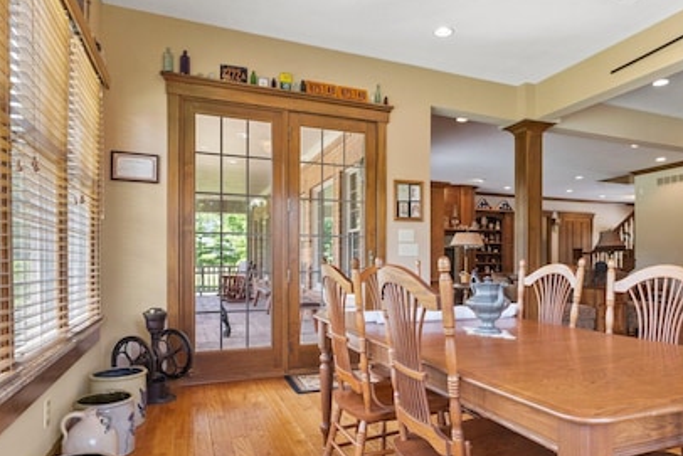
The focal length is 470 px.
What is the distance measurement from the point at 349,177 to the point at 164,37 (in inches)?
71.4

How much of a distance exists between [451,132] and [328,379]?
4763 mm

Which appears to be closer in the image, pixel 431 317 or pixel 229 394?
pixel 431 317

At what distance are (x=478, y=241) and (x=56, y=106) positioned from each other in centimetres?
568

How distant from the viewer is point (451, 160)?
815cm

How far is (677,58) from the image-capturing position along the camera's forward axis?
3500 millimetres

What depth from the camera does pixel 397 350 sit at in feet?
4.70

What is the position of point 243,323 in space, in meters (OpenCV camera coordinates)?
(-0.81, 0.82, 4.07)

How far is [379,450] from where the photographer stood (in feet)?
7.97

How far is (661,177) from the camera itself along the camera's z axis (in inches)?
327

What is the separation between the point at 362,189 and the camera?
449cm

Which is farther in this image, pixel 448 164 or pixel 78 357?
pixel 448 164

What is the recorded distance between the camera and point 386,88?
15.0 ft

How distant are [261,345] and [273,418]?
43.4 inches

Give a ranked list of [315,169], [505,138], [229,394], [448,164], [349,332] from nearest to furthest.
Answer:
[349,332] < [229,394] < [315,169] < [505,138] < [448,164]

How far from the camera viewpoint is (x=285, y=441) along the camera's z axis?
8.71 ft

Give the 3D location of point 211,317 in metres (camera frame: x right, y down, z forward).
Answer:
(-1.05, 0.75, 3.98)

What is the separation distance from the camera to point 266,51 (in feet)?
14.0

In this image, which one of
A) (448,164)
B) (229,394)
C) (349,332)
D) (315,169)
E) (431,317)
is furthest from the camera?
(448,164)

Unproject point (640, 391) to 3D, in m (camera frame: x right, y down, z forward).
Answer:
(0.71, 0.39, 1.03)

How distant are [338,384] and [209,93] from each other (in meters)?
2.76

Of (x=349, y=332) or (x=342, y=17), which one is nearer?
(x=349, y=332)

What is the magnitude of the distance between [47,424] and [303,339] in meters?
2.21
